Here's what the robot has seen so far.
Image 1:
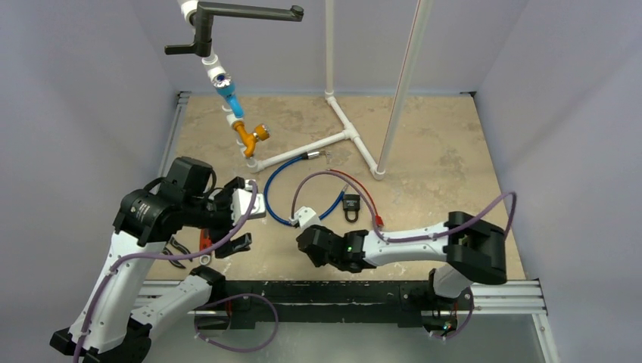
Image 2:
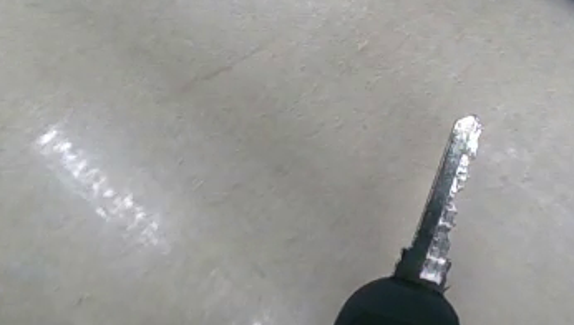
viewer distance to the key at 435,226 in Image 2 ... 5.7 inches
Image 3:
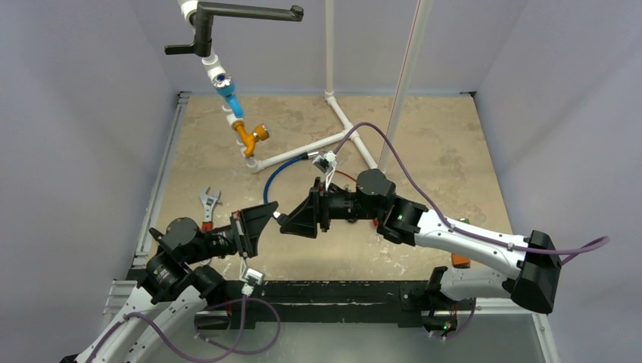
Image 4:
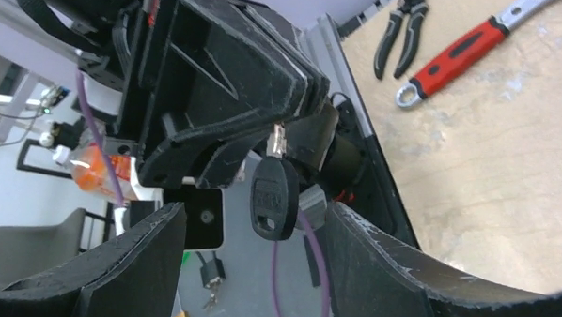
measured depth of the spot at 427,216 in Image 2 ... 5.7 inches
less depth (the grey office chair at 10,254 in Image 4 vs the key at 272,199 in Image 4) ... the key
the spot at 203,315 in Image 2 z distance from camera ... 7.2 inches
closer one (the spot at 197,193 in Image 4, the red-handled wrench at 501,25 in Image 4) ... the spot at 197,193 in Image 4
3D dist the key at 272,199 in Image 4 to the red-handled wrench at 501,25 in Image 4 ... 15.7 inches
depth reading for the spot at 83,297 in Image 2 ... 7.4 inches
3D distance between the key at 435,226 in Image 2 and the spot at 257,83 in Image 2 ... 2.4 inches
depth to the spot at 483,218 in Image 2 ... 6.8 inches
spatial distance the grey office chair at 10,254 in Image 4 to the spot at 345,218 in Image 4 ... 102.7 inches
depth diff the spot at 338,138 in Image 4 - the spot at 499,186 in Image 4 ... 3.1 inches
